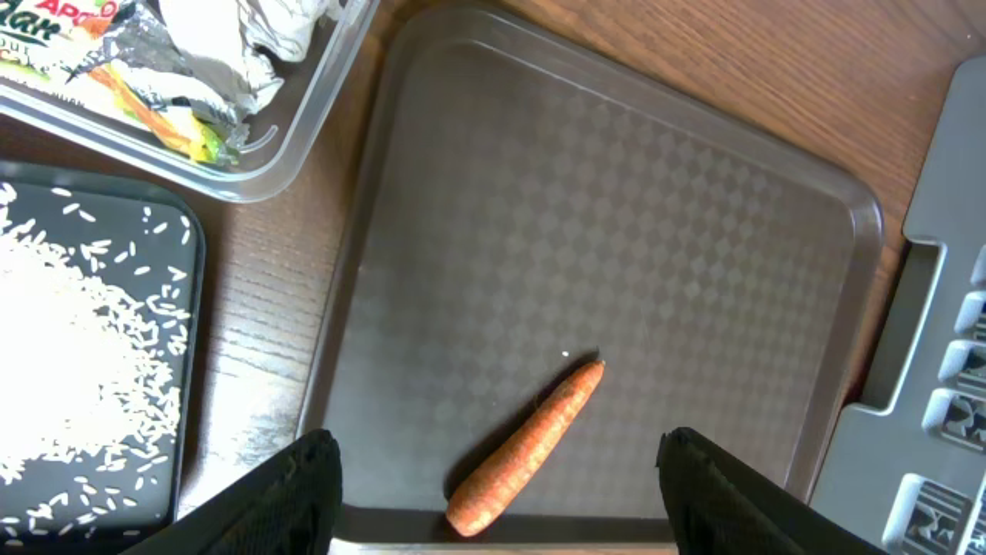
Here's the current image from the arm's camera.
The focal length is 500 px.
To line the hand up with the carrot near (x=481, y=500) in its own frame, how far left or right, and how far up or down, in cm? left 0.8, down 16.7
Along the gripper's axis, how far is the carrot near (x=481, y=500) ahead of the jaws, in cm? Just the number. 13.0
